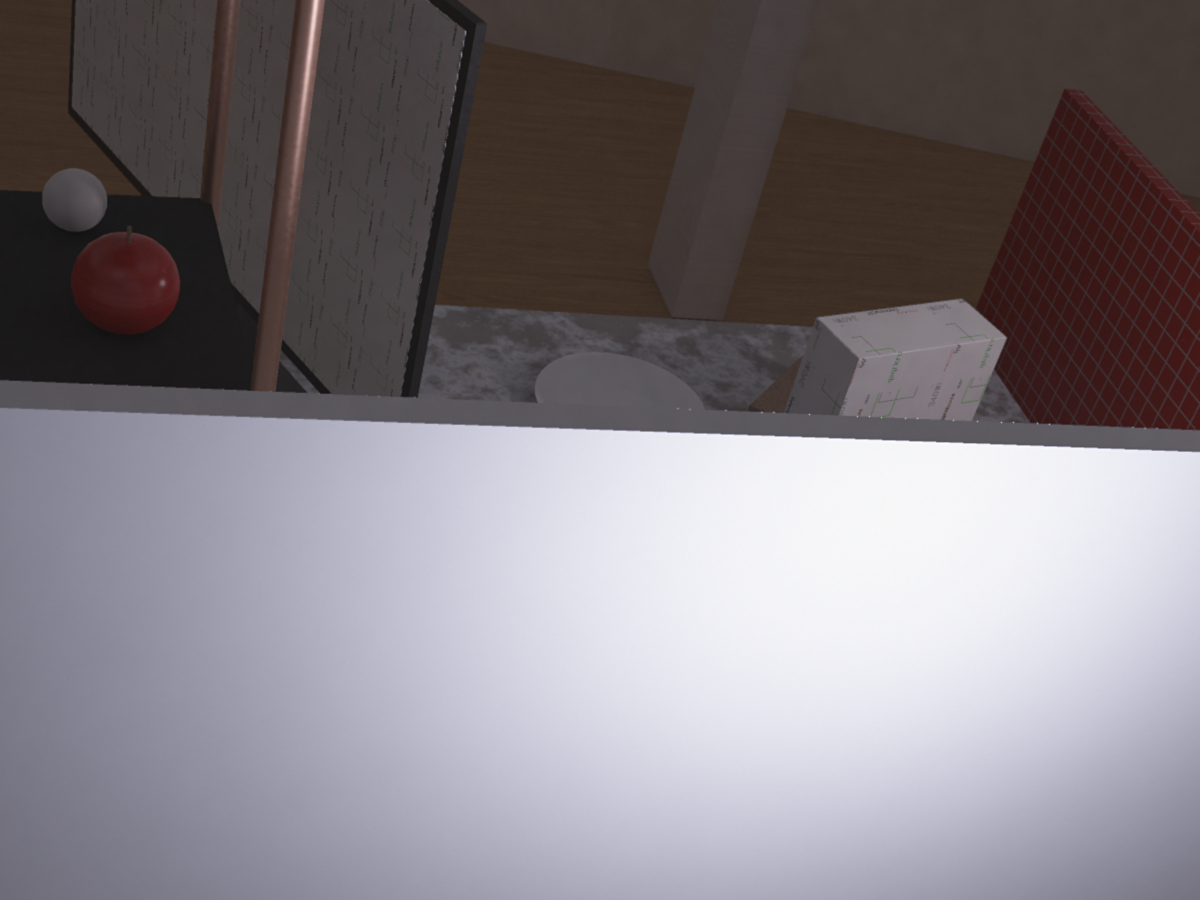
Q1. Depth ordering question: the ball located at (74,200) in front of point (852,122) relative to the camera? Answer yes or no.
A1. Yes.

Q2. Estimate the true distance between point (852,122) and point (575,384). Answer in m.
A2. Approx. 2.6 meters.

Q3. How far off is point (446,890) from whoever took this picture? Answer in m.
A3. Approx. 1.0 meters.

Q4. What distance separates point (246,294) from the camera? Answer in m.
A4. Approx. 1.3 meters.

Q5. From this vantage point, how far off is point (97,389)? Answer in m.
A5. Approx. 0.8 meters.

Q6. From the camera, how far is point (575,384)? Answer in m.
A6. Approx. 1.6 meters.

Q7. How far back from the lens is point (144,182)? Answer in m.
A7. Approx. 1.4 meters.

